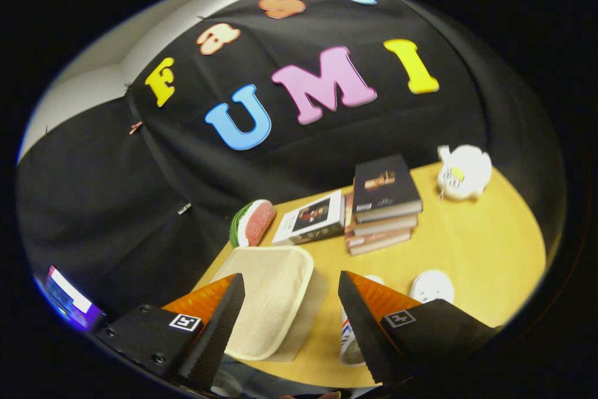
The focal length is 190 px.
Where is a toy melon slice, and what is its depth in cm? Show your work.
Position in the image: (253, 221)
Opposite edges: (235, 214), (265, 232)
Span in the image = √((265 − 235)² + (232 − 214)²) = 35 px
True span ≈ 14.5 cm
Depth = focal length × true span / span in the image = 190 × 14.5 / 35 = 78.7 cm
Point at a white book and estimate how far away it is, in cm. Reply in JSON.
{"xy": [312, 217], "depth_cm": 62.1}
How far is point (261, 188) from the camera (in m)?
1.036
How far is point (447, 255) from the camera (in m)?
0.307
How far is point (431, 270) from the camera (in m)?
0.279
